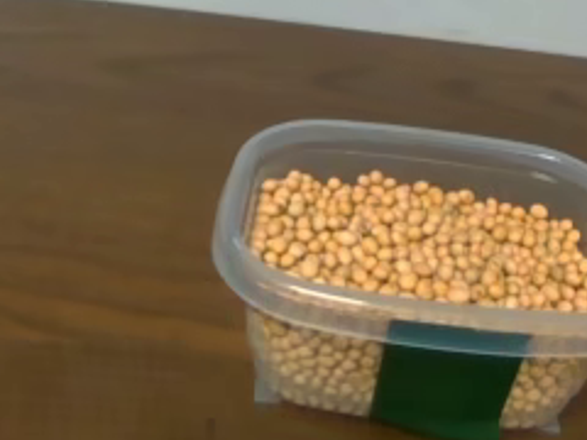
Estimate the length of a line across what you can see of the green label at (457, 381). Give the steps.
Actual span ≈ 4.5 cm
Endpoints: (383, 363), (506, 393)
Span in pixels = √((506 − 383)² + (393 − 363)²) = 127 px
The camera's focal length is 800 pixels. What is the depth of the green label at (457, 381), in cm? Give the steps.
Distance from the camera = focal length × actual span ÷ span in pixels = 800 × 4.5 ÷ 127 = 28.3 cm
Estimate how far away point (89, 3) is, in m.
0.608
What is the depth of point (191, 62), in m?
0.542
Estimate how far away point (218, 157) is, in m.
0.446
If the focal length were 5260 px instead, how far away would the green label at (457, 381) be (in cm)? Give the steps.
Distance from the camera = focal length × actual span ÷ span in pixels = 5260 × 4.5 ÷ 127 = 186.4 cm
